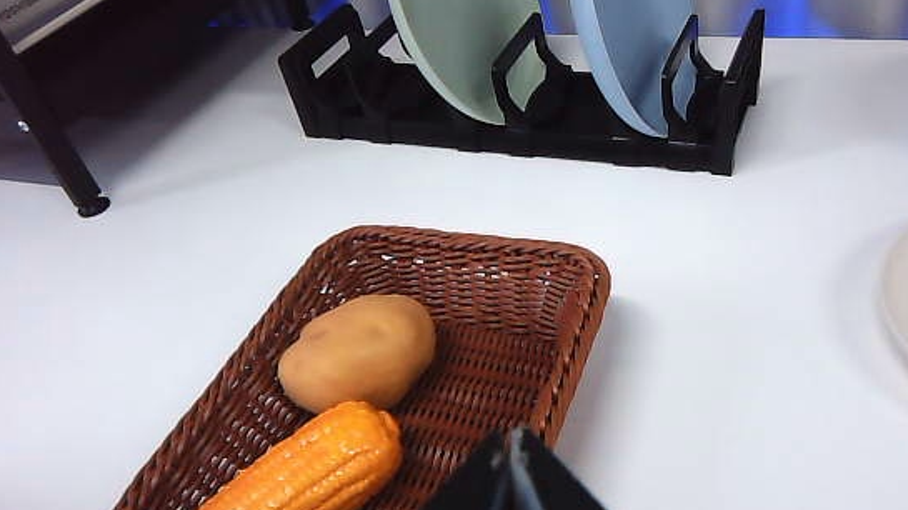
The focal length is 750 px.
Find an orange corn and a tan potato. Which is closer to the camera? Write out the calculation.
Orange corn: at (284, 494), depth ≈ 35.9 cm
Tan potato: at (360, 350), depth ≈ 40.1 cm
Depths: 35.9 < 40.1
Answer: orange corn
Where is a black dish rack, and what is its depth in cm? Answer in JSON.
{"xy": [543, 102], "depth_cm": 66.6}
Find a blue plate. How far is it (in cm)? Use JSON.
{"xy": [632, 7], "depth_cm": 59.4}
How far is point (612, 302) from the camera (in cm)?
50.6
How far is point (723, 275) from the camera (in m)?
0.508
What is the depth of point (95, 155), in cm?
76.1
